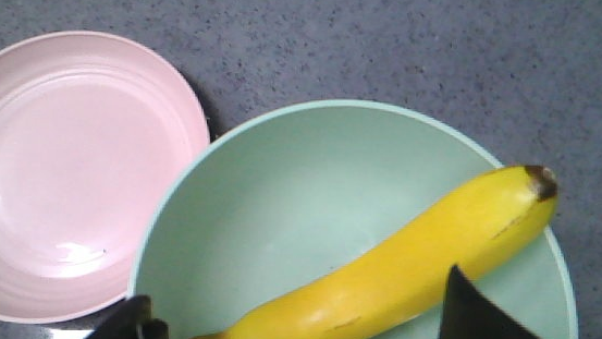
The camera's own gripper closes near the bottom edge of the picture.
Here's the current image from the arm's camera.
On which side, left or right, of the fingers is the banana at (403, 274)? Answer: Right.
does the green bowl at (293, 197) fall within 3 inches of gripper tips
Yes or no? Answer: No.
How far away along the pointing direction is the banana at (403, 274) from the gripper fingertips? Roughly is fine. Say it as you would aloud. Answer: Five inches.
